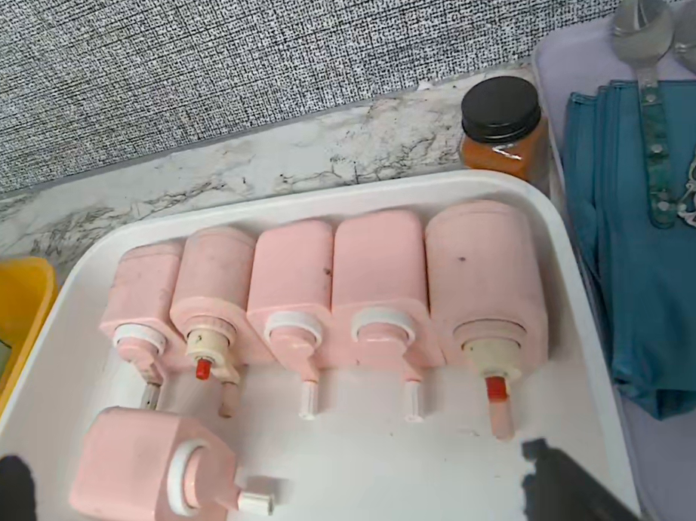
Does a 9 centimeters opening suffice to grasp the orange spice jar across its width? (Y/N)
Y

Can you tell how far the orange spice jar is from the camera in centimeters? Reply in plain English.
In camera coordinates, the orange spice jar has a depth of 29.3 centimeters.

